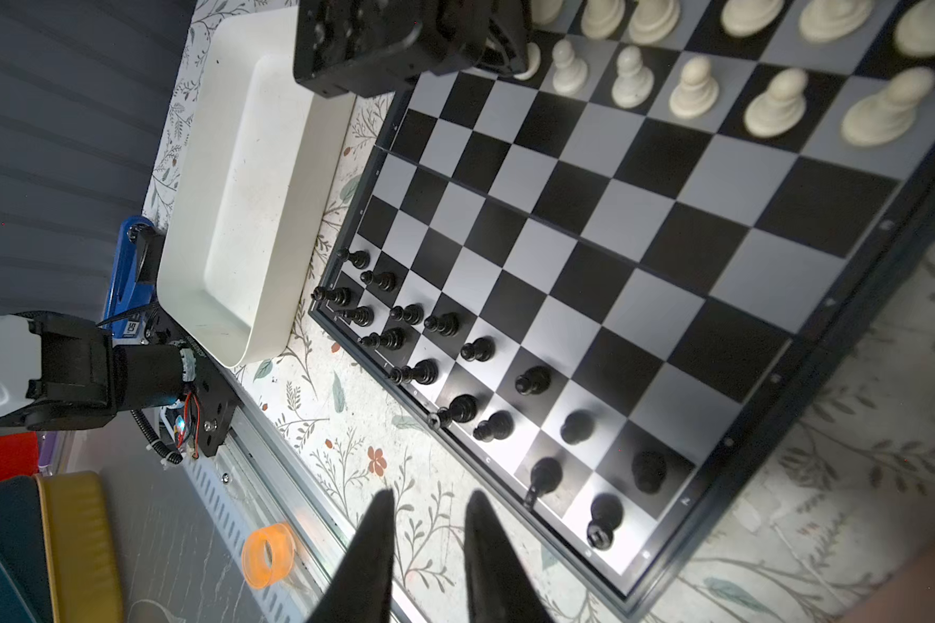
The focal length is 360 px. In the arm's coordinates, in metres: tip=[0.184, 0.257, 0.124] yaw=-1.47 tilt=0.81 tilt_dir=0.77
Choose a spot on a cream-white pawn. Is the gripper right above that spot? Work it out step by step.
Cream-white pawn: at (777, 108)
Where the gripper would land: (533, 442)
Offset right in the picture ≈ 0.097 m
Offset up in the picture ≈ 0.120 m
Picture right, in the arm's axes = (cos(yaw), sin(yaw)) = (cos(-1.47), sin(-1.47)) = (0.101, -0.995)
Picture up, in the arm's axes = (-sin(yaw), cos(yaw)) = (0.995, 0.101)
Move = offset right × picture right + offset up × picture up = 0.097 × (0.101, -0.995) + 0.120 × (0.995, 0.101) = (0.129, -0.084) m
Goal = tip + move = (0.184, 0.257) + (0.129, -0.084) = (0.313, 0.173) m
Length of the move = √(0.129² + (-0.084)²) = 0.154 m
Lined up (within 0.02 m)? 0.154 ≥ 0.02, so no
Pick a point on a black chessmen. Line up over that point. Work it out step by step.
Black chessmen: at (478, 350)
Where the gripper would land: (533, 442)
Offset right in the picture ≈ -0.024 m
Offset up in the picture ≈ 0.043 m
Picture right, in the arm's axes = (cos(yaw), sin(yaw)) = (cos(-1.47), sin(-1.47)) = (0.101, -0.995)
Picture up, in the arm's axes = (-sin(yaw), cos(yaw)) = (0.995, 0.101)
Move = offset right × picture right + offset up × picture up = -0.024 × (0.101, -0.995) + 0.043 × (0.995, 0.101) = (0.040, 0.028) m
Goal = tip + move = (0.184, 0.257) + (0.040, 0.028) = (0.224, 0.285) m
Length of the move = √(0.040² + 0.028²) = 0.049 m
Lined up before the move (within 0.02 m)? 0.049 ≥ 0.02, so no
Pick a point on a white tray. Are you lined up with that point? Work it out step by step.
White tray: at (256, 178)
Where the gripper would land: (533, 442)
Offset right in the picture ≈ -0.271 m
Offset up in the picture ≈ 0.205 m
Picture right, in the arm's axes = (cos(yaw), sin(yaw)) = (cos(-1.47), sin(-1.47)) = (0.101, -0.995)
Picture up, in the arm's axes = (-sin(yaw), cos(yaw)) = (0.995, 0.101)
Move = offset right × picture right + offset up × picture up = -0.271 × (0.101, -0.995) + 0.205 × (0.995, 0.101) = (0.177, 0.290) m
Goal = tip + move = (0.184, 0.257) + (0.177, 0.290) = (0.361, 0.547) m
Length of the move = √(0.177² + 0.290²) = 0.340 m
Lined up (within 0.02 m)? 0.340 ≥ 0.02, so no
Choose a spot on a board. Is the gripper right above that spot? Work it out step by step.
Board: at (675, 260)
Where the gripper would land: (533, 442)
Offset right in the picture ≈ 0.064 m
Offset up in the picture ≈ 0.076 m
Picture right, in the arm's axes = (cos(yaw), sin(yaw)) = (cos(-1.47), sin(-1.47)) = (0.101, -0.995)
Picture up, in the arm's axes = (-sin(yaw), cos(yaw)) = (0.995, 0.101)
Move = offset right × picture right + offset up × picture up = 0.064 × (0.101, -0.995) + 0.076 × (0.995, 0.101) = (0.082, -0.056) m
Goal = tip + move = (0.184, 0.257) + (0.082, -0.056) = (0.266, 0.201) m
Length of the move = √(0.082² + (-0.056)²) = 0.099 m
Lined up (within 0.02 m)? 0.099 ≥ 0.02, so no
